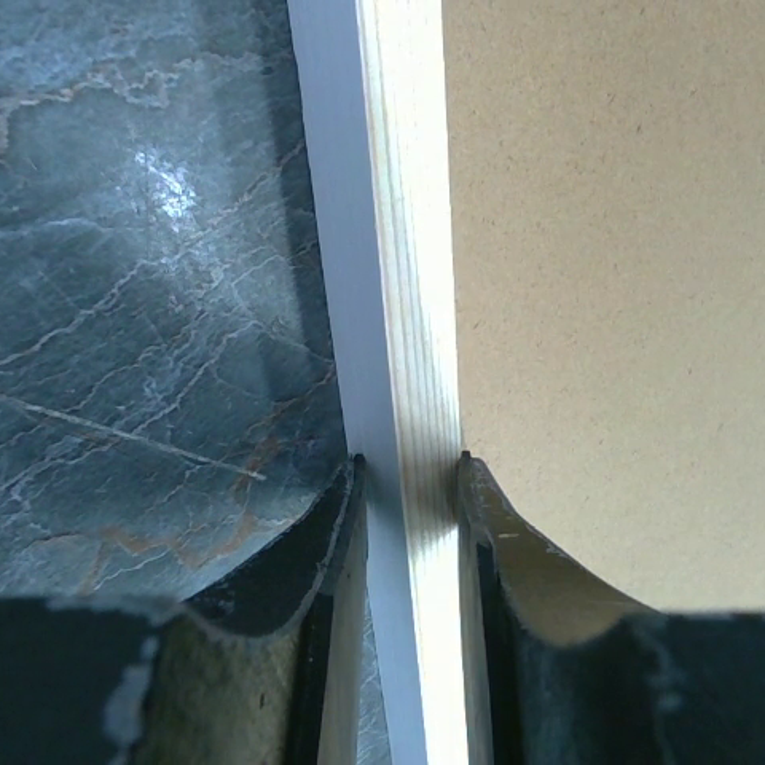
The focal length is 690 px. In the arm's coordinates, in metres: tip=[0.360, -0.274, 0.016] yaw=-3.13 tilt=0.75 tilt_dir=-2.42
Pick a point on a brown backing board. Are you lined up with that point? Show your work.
Brown backing board: at (700, 311)
Where the gripper would land if lowered straight down: (393, 455)
Offset right in the image: about 0.108 m
Offset up in the image: about 0.015 m
Image right, in the arm's axes = (cos(yaw), sin(yaw)) = (cos(-3.13), sin(-3.13)) = (-1.000, -0.012)
Image up, in the arm's axes = (-sin(yaw), cos(yaw)) = (0.012, -1.000)
Move = offset right * image right + offset up * image up = 0.108 * (-1.000, -0.012) + 0.015 * (0.012, -1.000) = (-0.108, -0.016) m
New position = tip + move = (0.360, -0.274) + (-0.108, -0.016) = (0.252, -0.290) m
Distance to move = sqrt((-0.108)^2 + (-0.016)^2) = 0.109 m
Lined up (within 0.02 m)? 0.109 >= 0.02, so no
